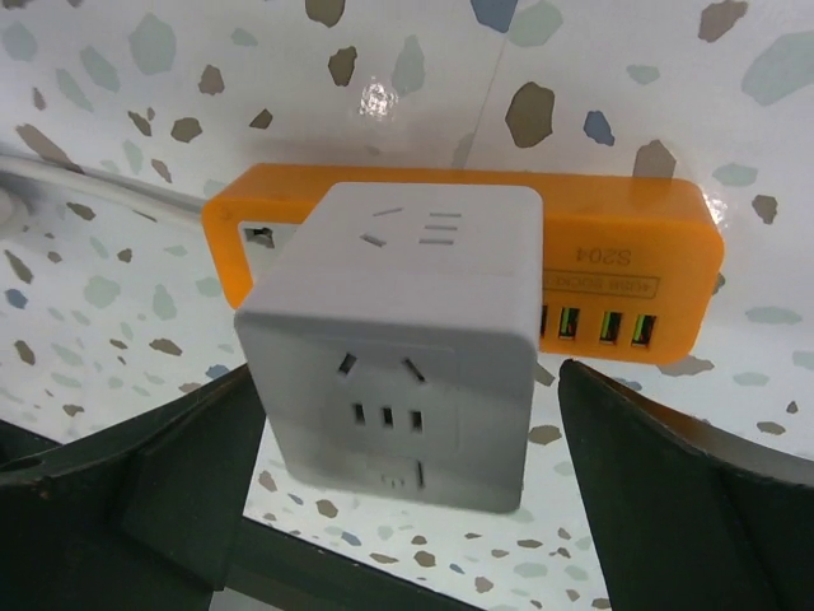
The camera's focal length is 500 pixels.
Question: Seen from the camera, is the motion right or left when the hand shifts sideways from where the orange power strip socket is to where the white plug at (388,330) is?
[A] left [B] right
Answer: A

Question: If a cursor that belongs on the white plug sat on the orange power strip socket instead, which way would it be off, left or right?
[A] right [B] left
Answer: A

